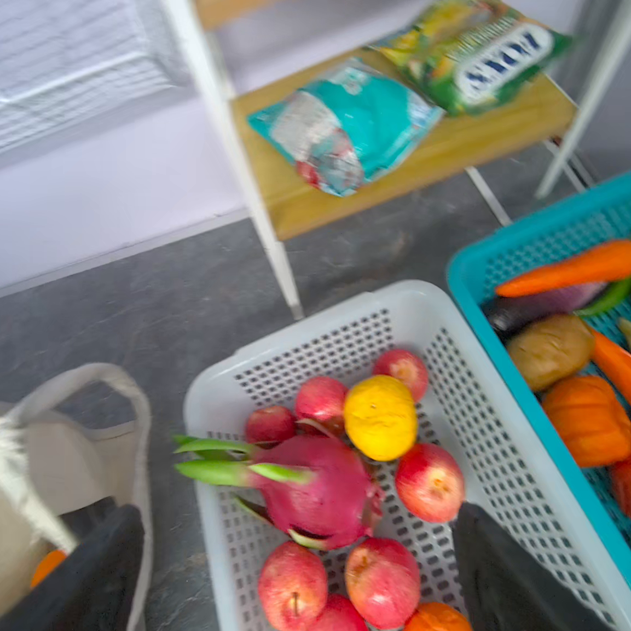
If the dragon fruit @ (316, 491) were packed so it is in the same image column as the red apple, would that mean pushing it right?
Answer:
yes
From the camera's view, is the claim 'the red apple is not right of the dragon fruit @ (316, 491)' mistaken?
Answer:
yes
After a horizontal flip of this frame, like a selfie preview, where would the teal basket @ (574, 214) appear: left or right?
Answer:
left
